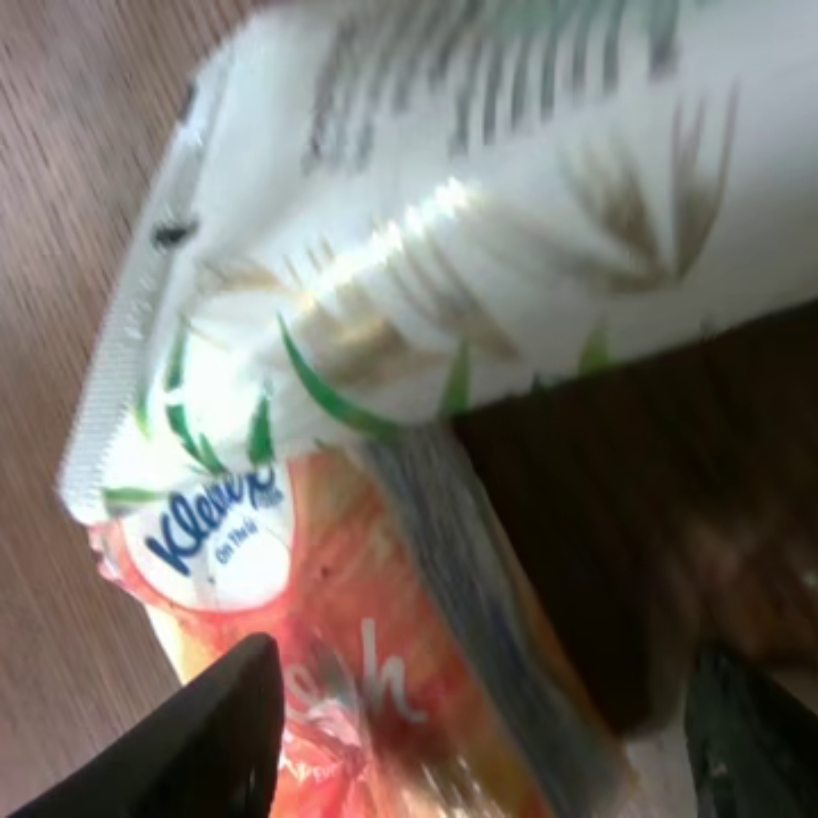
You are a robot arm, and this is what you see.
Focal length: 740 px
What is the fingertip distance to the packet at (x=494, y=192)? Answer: 6.5 cm.
